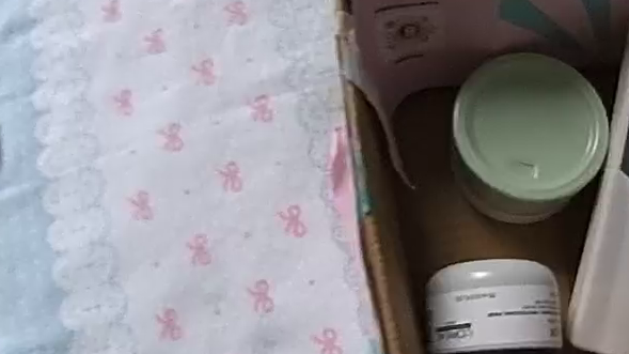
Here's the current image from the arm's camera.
Want the pale green lid farther from the image centre? Push it from which side, left or right? left
For someone looking through this camera's viewfinder, is the pale green lid on their left or right? right
